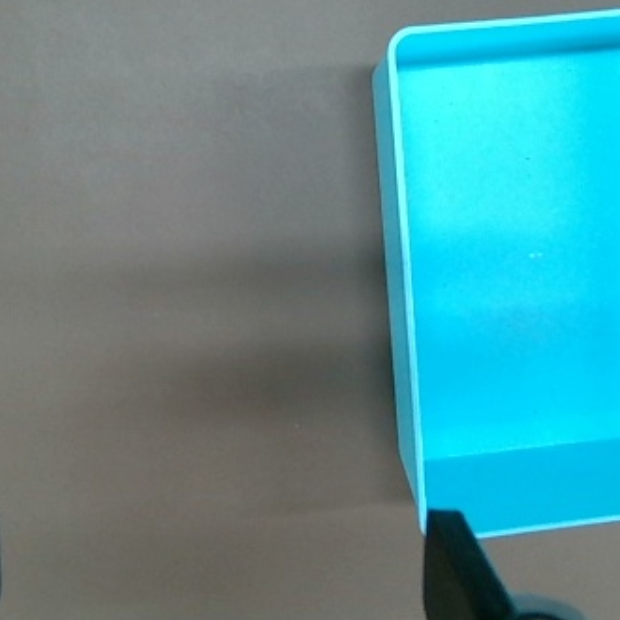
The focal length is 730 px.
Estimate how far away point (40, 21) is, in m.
0.498
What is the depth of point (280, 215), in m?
0.526
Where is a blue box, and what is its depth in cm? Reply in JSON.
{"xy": [585, 170], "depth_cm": 53.0}
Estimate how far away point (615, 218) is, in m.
0.537
